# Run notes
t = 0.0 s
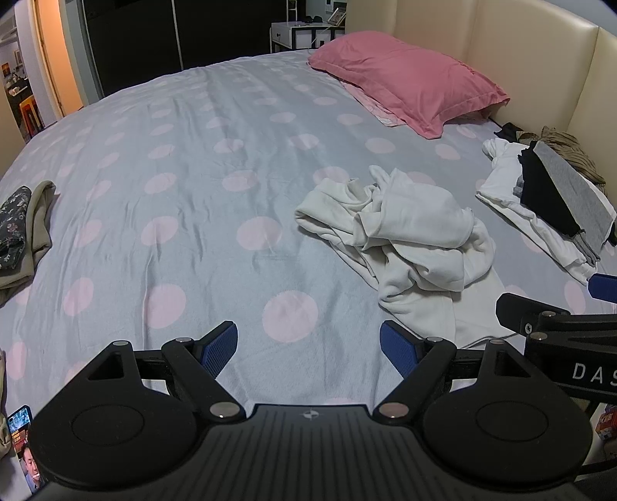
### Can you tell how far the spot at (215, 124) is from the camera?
26.9 in

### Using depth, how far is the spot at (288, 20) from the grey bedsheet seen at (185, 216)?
89.7 in

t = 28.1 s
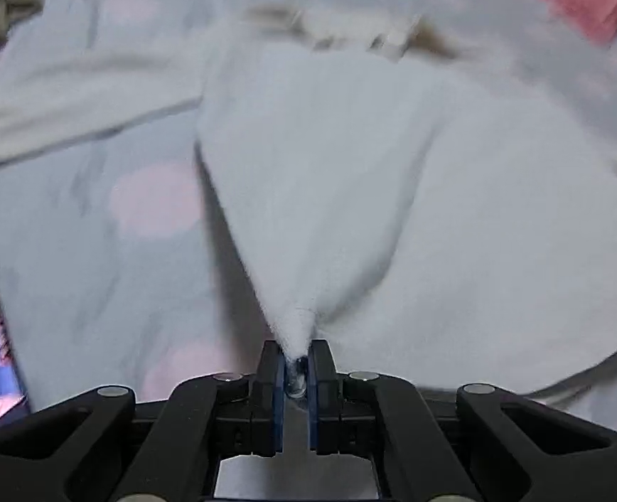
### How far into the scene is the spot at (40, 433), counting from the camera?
3.1 in

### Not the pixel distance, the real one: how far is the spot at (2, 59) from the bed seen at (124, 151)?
7.5 in

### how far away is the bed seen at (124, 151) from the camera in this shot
15.2 in

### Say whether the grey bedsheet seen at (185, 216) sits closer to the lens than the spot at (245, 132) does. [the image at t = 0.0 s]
yes

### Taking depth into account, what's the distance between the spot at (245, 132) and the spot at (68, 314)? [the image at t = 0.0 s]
21.9 in

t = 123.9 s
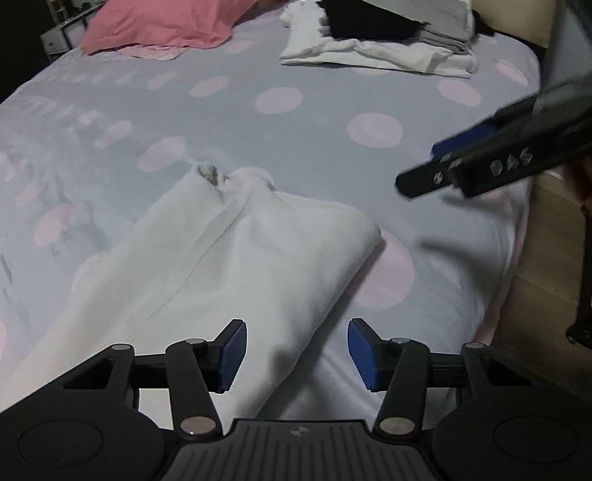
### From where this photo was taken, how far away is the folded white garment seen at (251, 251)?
10.5 in

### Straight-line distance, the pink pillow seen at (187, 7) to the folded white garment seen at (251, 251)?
30.0 in

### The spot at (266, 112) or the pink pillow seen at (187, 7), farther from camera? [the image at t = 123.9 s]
the pink pillow seen at (187, 7)

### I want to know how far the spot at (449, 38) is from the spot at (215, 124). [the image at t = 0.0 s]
37.1 in

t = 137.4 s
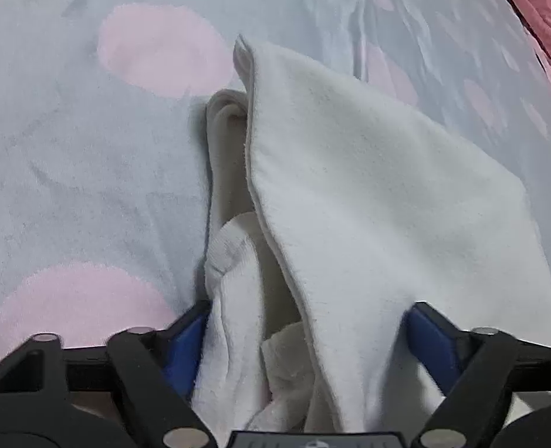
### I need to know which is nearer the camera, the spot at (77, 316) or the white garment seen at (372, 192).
the spot at (77, 316)

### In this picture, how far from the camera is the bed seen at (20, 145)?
5.6 in

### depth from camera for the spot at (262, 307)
5.4 in

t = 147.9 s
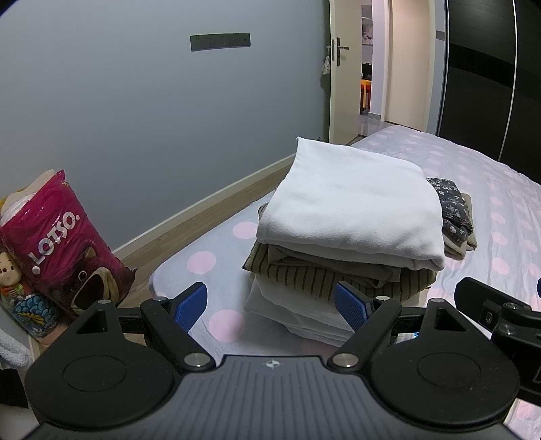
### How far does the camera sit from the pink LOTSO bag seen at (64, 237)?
30.5 in

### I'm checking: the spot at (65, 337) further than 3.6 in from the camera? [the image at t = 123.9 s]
yes

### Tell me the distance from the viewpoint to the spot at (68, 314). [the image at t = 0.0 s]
12.7 in

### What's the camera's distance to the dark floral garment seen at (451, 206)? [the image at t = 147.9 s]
16.7 in

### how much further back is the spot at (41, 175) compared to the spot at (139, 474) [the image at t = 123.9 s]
16.2 in

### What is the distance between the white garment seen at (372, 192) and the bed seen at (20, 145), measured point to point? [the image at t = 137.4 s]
5.4 in

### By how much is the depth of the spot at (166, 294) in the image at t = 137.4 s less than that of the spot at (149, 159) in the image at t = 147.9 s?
42.5 in

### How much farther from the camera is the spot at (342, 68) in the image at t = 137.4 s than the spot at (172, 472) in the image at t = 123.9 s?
9.4 in

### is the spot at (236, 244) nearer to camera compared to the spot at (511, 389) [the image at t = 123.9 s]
no

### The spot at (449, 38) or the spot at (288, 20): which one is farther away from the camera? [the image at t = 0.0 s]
the spot at (288, 20)

